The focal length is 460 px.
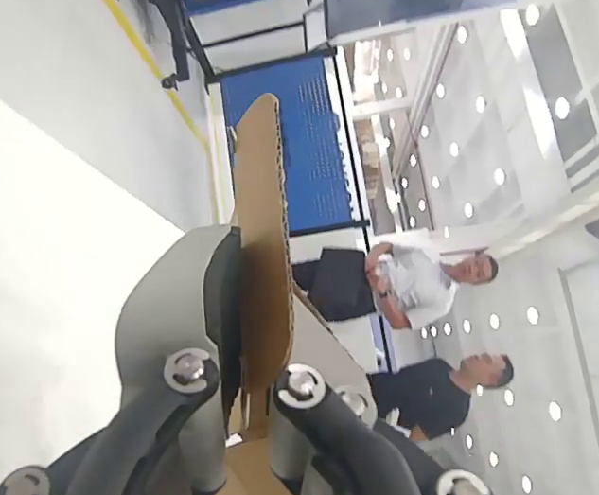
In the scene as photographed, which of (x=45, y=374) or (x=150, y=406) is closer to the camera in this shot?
(x=150, y=406)

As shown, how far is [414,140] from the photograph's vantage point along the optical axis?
261.73 inches

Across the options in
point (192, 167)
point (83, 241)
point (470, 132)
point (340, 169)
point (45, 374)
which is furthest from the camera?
point (470, 132)

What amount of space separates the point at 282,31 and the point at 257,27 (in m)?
0.233

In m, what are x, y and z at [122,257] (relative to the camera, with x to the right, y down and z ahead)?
(-0.175, 0.010, 0.433)

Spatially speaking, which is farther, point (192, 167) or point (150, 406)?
point (192, 167)

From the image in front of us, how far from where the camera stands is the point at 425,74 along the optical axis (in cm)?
589.0

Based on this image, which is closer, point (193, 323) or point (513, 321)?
point (193, 323)

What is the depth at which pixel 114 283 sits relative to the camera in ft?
1.337

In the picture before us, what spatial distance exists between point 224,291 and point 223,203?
3.790 metres

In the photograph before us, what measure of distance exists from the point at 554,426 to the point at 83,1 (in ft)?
21.261

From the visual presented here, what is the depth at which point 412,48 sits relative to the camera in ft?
18.763

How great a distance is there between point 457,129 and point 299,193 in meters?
3.198

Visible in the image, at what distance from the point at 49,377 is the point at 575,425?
6.454 meters

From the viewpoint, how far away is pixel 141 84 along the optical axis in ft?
7.736

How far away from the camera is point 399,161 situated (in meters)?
6.699

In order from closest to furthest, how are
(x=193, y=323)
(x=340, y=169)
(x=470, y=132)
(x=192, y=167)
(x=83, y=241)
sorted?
1. (x=193, y=323)
2. (x=83, y=241)
3. (x=192, y=167)
4. (x=340, y=169)
5. (x=470, y=132)

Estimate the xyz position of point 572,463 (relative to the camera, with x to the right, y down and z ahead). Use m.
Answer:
(3.244, 2.561, 5.504)

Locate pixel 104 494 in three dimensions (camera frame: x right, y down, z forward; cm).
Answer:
(-2.9, 3.7, 6.2)

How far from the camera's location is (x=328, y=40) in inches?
117.01

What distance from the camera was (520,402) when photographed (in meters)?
6.226

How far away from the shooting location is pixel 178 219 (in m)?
2.670

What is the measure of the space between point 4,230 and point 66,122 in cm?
148.3
